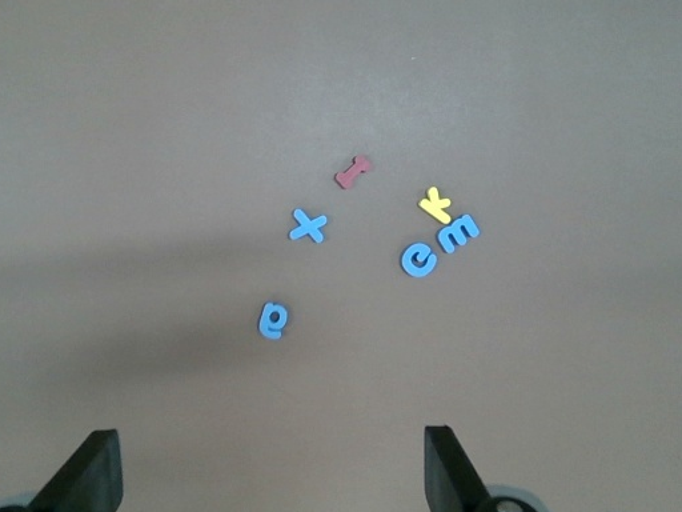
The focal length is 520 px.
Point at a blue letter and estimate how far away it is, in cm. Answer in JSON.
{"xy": [418, 259], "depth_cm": 49.3}
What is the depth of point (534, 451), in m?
0.532
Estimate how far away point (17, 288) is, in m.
0.484
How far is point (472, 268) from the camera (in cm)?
50.1
